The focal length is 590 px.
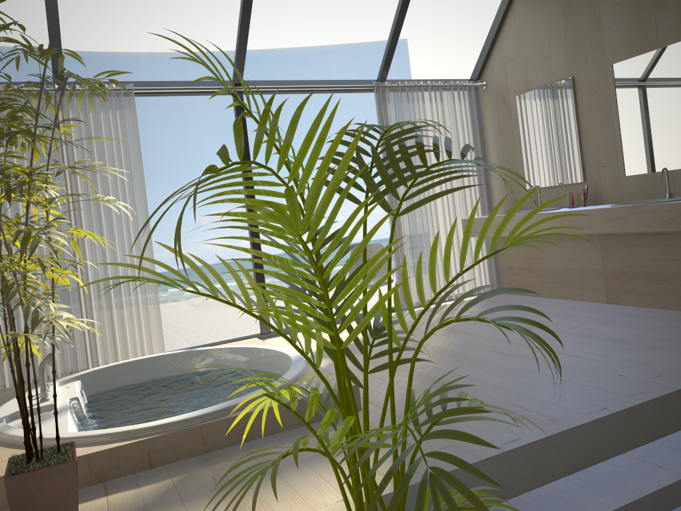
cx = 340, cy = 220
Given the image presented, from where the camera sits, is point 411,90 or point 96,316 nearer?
point 96,316

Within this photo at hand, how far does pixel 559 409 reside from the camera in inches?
99.1

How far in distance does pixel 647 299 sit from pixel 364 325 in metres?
3.94

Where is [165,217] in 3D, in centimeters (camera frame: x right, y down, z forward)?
(-432, -7, 1457)

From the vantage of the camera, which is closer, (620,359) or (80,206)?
(620,359)

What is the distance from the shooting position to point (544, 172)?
5234 mm

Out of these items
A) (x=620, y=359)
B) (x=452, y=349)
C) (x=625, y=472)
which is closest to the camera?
(x=625, y=472)

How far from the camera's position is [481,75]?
231 inches

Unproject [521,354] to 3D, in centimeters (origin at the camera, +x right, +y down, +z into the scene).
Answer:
(106, 79, 346)

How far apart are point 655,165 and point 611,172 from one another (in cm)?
38

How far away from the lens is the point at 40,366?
305 centimetres

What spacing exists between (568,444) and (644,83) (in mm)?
3056

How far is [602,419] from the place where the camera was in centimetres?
237

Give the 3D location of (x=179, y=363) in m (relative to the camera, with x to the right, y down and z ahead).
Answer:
(-1.07, 0.95, 3.91)

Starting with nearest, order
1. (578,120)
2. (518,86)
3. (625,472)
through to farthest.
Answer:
1. (625,472)
2. (578,120)
3. (518,86)

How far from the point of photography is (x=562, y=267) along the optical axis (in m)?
5.02

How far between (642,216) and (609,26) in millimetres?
1606

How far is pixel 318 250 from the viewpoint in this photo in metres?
1.19

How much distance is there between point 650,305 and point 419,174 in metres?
3.77

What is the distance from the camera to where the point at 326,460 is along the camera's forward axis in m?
2.27

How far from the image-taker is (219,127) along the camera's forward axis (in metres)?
15.1

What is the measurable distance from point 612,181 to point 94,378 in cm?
401

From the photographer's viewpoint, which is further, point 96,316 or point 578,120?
point 578,120
